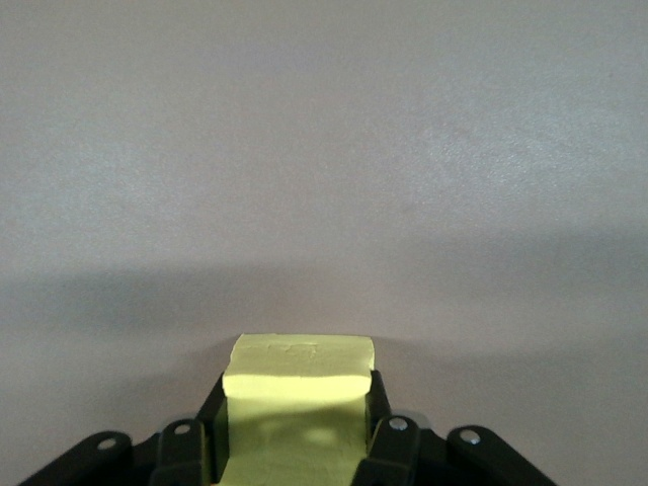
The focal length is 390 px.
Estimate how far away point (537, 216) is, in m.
0.185
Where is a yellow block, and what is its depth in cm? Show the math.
Pixel: (296, 389)
Opposite edges: (228, 409), (363, 411)
Size in pixels = sqrt((363 - 228)^2 + (411 - 409)^2) = 135 px
True size ≈ 4.6 cm
Depth = focal length * true size / size in pixels = 390 * 4.6 / 135 = 13.3 cm
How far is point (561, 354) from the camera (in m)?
0.188
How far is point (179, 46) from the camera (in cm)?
18.3
